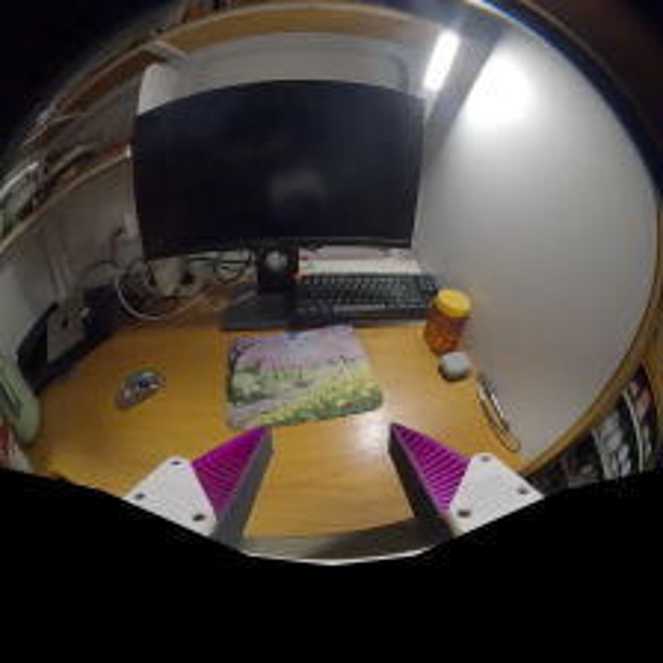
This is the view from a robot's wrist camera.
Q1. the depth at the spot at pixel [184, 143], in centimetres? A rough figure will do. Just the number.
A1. 30

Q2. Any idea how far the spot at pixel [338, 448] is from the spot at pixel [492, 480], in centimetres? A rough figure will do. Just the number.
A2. 31

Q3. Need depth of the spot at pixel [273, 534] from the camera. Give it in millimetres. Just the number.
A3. 253

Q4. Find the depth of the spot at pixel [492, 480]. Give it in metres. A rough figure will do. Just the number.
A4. 0.08

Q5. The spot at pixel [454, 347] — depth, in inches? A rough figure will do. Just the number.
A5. 21

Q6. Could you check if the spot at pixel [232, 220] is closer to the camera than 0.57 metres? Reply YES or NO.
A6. YES.

